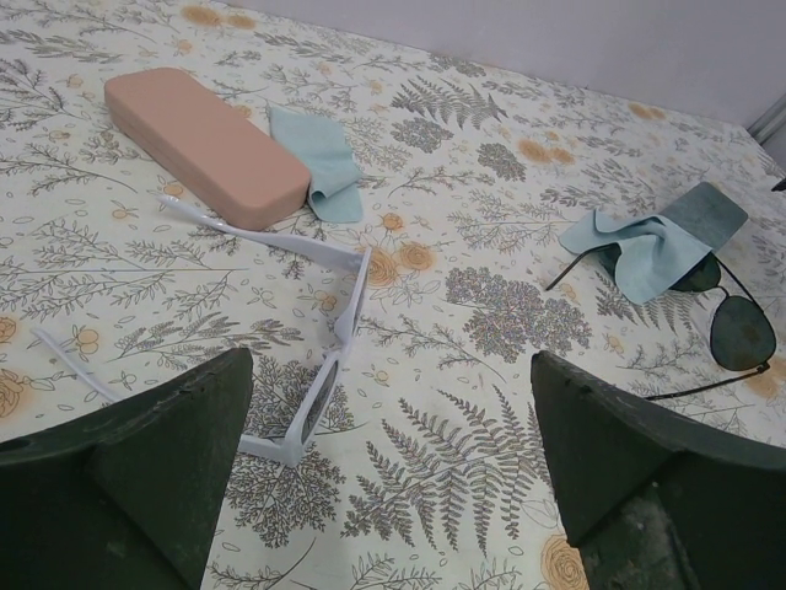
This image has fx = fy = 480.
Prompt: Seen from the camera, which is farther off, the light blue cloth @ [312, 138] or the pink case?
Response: The light blue cloth.

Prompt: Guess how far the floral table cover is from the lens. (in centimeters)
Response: 27.8 centimeters.

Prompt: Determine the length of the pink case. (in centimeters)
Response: 16.6 centimeters.

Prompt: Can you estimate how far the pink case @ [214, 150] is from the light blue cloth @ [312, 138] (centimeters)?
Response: 11.0 centimeters.

